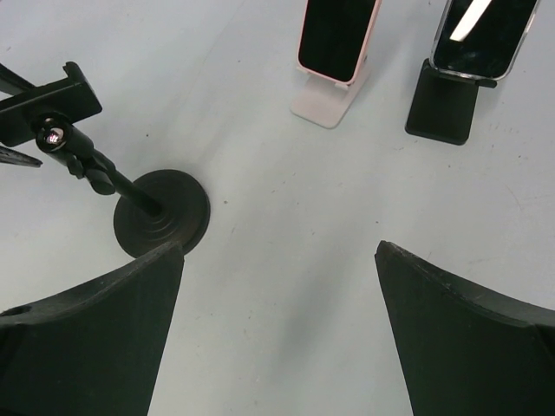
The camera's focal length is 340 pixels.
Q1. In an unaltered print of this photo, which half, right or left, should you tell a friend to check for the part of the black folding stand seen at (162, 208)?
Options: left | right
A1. left

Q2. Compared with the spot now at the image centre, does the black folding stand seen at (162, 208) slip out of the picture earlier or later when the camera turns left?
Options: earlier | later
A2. later

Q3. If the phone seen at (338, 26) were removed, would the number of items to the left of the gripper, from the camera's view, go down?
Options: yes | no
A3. no

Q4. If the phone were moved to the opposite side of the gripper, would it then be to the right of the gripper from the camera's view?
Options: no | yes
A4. no

